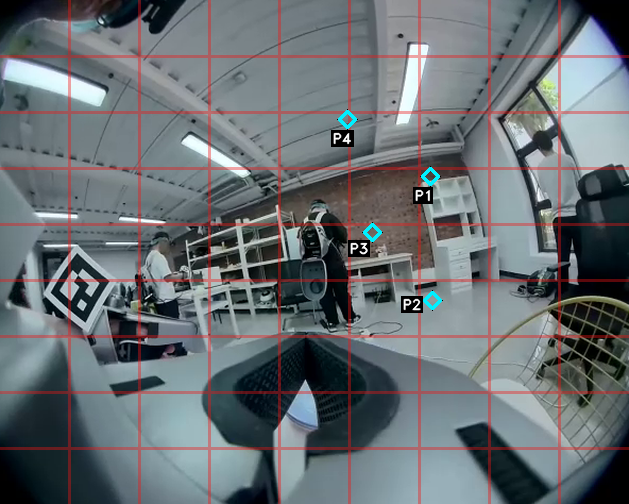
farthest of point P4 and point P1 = point P1
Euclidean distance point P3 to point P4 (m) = 1.95
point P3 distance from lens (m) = 2.96
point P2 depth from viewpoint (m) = 2.03
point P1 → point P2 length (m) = 2.28
